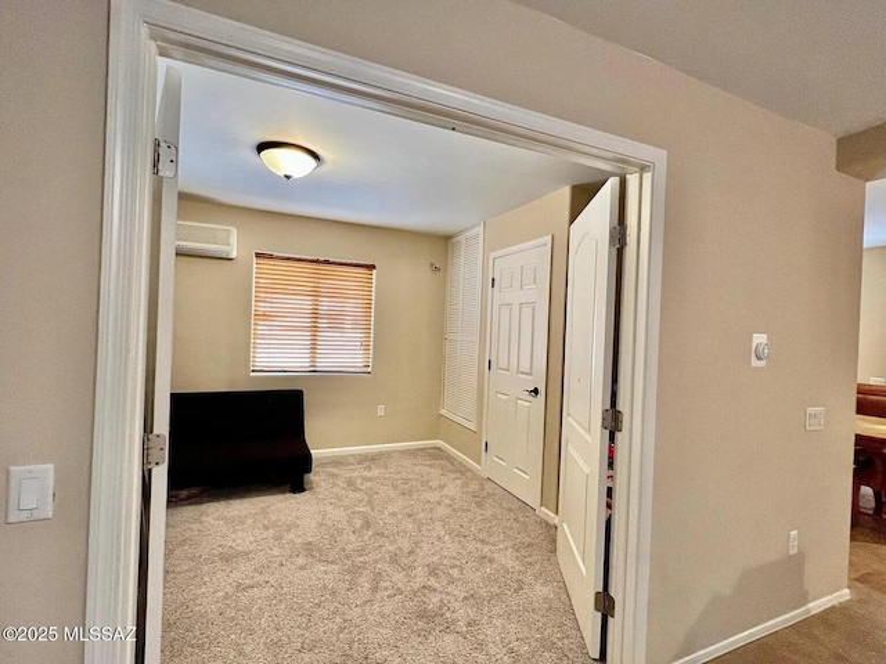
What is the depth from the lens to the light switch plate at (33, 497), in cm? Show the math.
Opposite edges: (30, 465), (30, 521)
Real span parallel to the image plane ≈ 11.9 cm
Apparent span = 521 - 465 = 56 px
Focal length ≈ 420 px
Distance from the camera = focal length * real span / apparent span = 420 * 11.9 / 56 = 89.2 cm
